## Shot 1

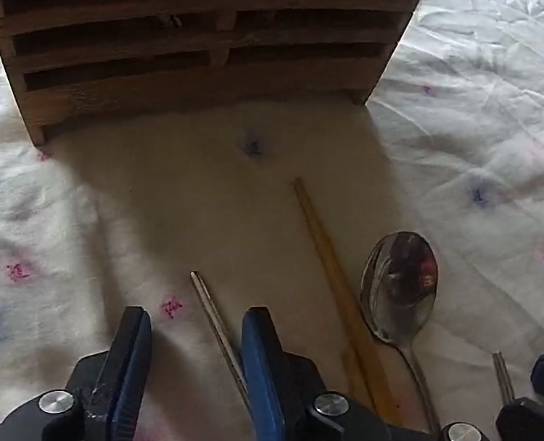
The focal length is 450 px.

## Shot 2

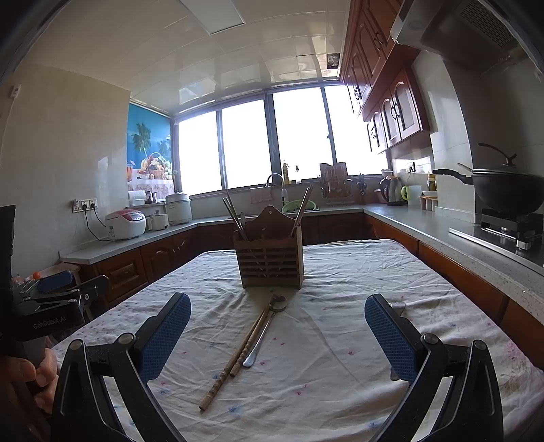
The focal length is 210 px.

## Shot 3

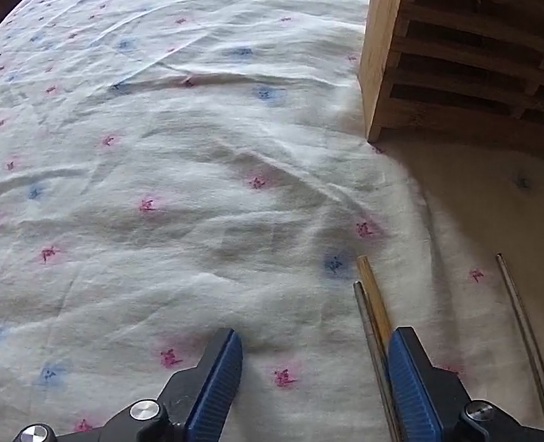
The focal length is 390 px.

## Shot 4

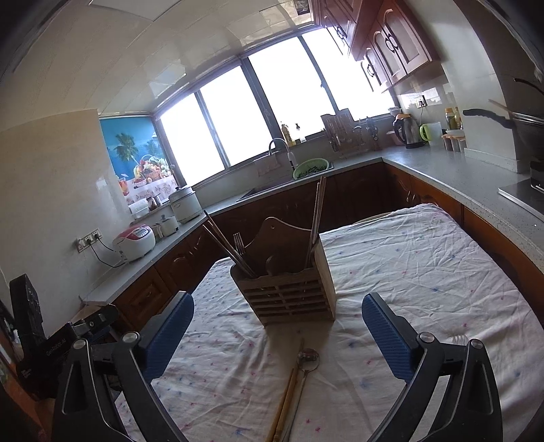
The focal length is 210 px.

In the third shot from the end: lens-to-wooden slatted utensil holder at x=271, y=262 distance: 47 cm.
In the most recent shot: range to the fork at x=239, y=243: 38 cm.
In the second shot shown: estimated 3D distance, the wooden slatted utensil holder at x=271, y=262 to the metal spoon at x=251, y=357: 25 cm.
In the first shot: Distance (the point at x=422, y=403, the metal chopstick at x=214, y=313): 7 cm.
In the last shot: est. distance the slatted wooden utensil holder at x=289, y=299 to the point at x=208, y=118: 240 cm.
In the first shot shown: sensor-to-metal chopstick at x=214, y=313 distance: 13 cm.
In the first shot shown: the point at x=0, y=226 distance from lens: 12 cm.
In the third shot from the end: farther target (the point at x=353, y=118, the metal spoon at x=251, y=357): The point at x=353, y=118.
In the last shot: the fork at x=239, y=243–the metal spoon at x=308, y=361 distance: 24 cm.
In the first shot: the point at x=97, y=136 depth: 15 cm.
